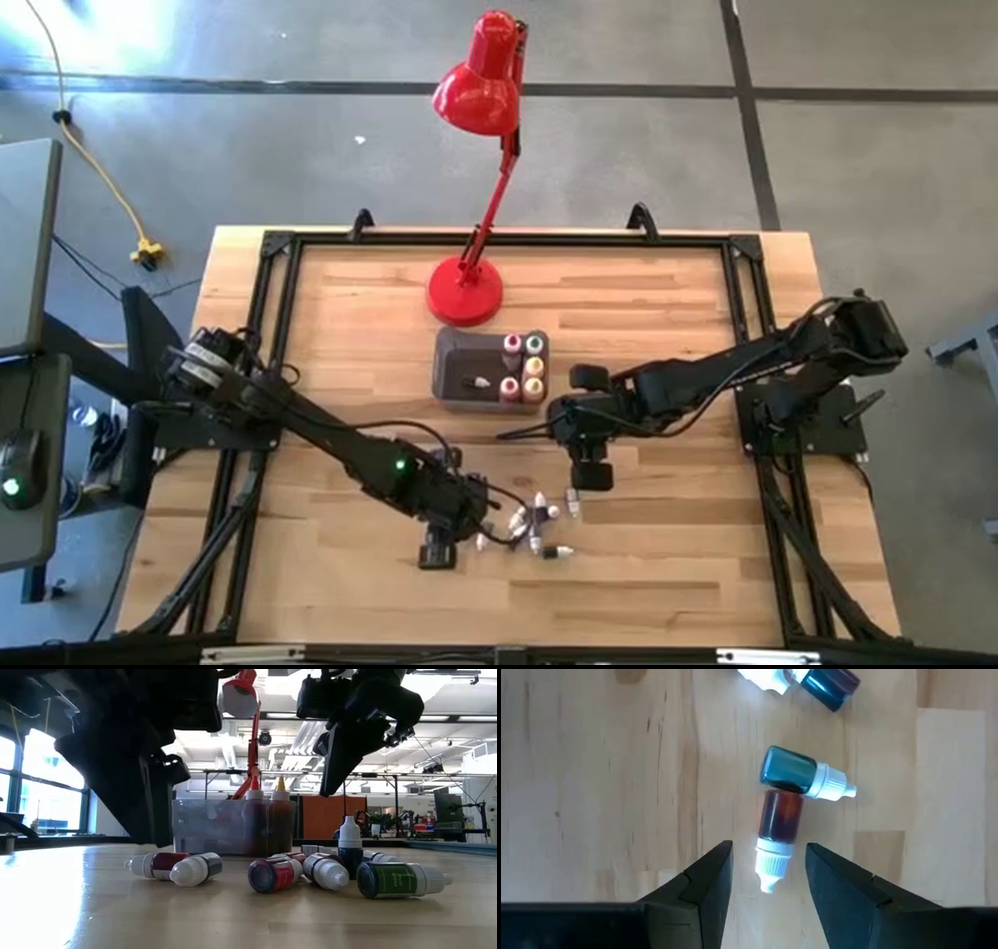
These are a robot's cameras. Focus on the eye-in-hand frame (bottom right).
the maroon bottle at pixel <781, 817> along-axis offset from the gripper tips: 1.0 cm.
